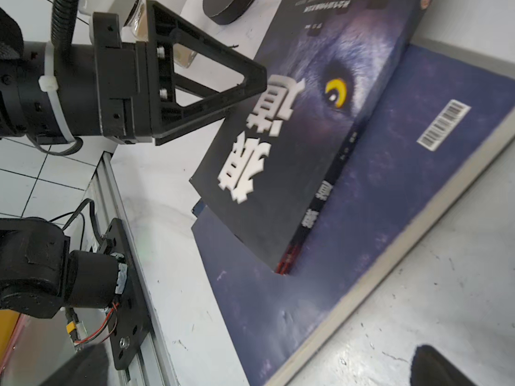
**Question:** How far should I advance the hand so its fingertips are level with the dark book at pixel (355,1) (inches)?
**Answer:** 6.7 inches ahead.

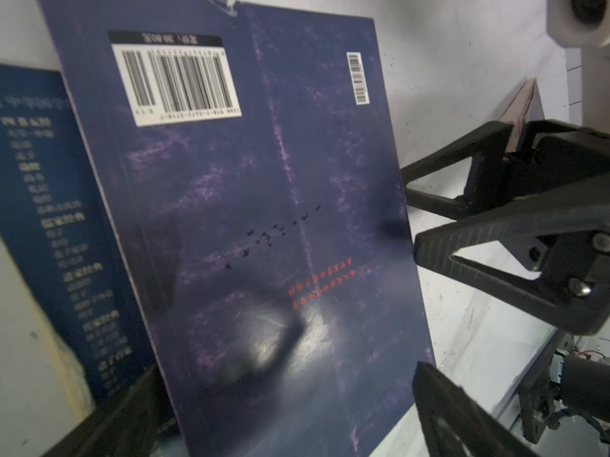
**Question:** How far should I advance the hand so its fingertips are level with the navy book at pixel (233,113) (inches)?
**Answer:** 1.7 inches ahead.

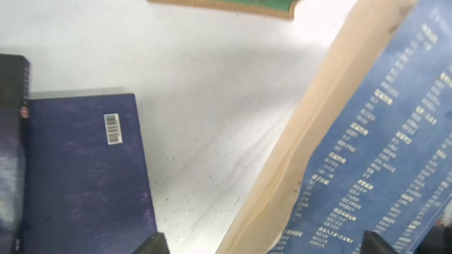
**Question:** How far should I advance the hand so its fingertips are level with the navy blue paperback at pixel (383,178) (inches)?
**Answer:** 1.1 inches ahead.

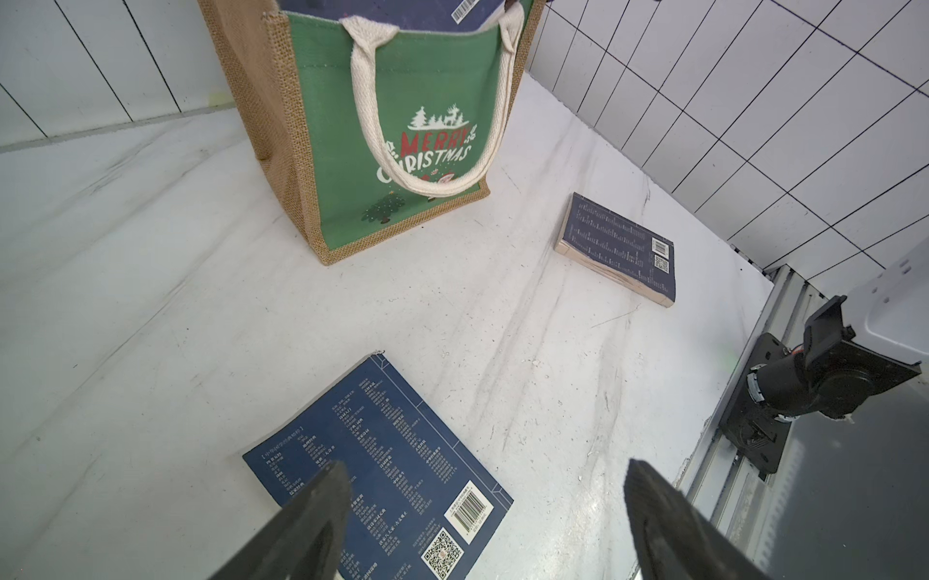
**Question:** How far should I advance the hand so its fingertips are level with the blue book at pixel (443,22) (inches)?
**Answer:** 9.2 inches ahead.

